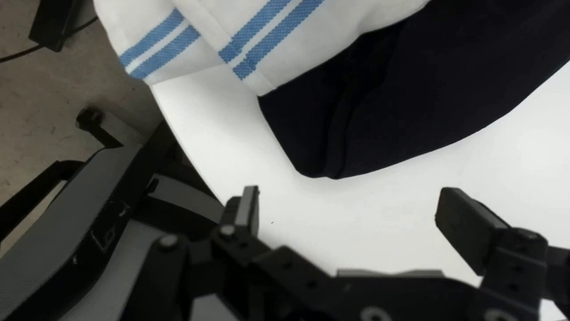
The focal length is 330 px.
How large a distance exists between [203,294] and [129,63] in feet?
0.628

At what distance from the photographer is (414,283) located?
0.310ft

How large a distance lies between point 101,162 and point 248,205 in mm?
485

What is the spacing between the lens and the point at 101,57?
915mm

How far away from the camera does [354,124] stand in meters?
0.267

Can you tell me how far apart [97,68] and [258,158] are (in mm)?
850

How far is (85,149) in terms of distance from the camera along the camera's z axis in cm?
100.2

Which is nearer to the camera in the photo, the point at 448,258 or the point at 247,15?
the point at 247,15

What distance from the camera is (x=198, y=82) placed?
26.2cm

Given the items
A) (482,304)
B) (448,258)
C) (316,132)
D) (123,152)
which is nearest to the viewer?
(482,304)

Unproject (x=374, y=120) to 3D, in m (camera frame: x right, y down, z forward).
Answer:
(0.071, -0.034, 0.263)

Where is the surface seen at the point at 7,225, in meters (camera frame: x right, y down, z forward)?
(-0.456, 0.104, 0.535)

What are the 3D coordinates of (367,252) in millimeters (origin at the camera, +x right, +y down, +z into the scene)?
(89, 100, 361)

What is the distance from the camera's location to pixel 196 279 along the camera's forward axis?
109 mm

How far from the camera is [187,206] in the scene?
0.551m

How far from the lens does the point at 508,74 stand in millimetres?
239

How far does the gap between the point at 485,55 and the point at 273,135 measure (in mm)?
170

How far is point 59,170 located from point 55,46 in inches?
15.70

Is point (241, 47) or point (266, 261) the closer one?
point (266, 261)

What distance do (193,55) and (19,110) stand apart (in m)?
0.989

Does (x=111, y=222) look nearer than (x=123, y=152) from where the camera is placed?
Yes

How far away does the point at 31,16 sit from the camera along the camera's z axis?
842mm

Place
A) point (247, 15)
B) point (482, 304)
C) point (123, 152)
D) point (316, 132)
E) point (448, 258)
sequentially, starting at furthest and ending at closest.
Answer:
1. point (123, 152)
2. point (448, 258)
3. point (316, 132)
4. point (247, 15)
5. point (482, 304)
